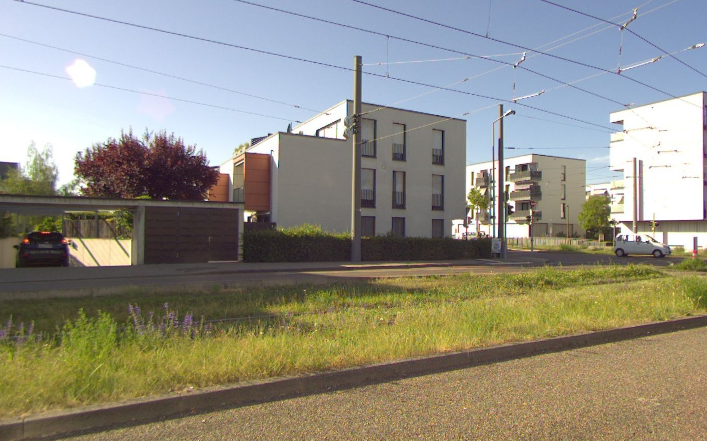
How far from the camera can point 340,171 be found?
28.9 metres

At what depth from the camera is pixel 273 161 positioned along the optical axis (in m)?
27.3

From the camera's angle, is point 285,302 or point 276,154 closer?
point 285,302

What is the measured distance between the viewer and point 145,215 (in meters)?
20.4

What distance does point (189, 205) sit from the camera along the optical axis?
21.2m

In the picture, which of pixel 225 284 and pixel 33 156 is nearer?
pixel 225 284

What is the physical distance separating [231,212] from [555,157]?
67102 mm

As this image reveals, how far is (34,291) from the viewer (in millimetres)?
10722

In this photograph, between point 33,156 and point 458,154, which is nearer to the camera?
point 458,154

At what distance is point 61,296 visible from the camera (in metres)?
10.5

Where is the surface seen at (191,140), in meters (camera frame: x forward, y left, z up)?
(29.51, 9.62, 4.56)

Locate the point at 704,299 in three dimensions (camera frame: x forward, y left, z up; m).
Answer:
(8.31, -6.03, -1.31)

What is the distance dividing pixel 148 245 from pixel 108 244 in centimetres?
761

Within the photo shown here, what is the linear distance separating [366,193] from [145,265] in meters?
14.6

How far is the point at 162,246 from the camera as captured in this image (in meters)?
20.7

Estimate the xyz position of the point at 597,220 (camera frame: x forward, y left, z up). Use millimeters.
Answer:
(64596, -32382, -21)

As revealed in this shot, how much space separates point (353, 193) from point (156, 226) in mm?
9187

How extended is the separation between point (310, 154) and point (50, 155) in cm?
3826

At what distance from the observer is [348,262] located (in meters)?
21.5

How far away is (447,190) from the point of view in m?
33.1

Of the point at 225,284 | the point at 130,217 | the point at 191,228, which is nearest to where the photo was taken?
the point at 225,284

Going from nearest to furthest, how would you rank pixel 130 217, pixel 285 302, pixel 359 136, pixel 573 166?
pixel 285 302 < pixel 130 217 < pixel 359 136 < pixel 573 166

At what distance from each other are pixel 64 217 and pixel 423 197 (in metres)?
21.8
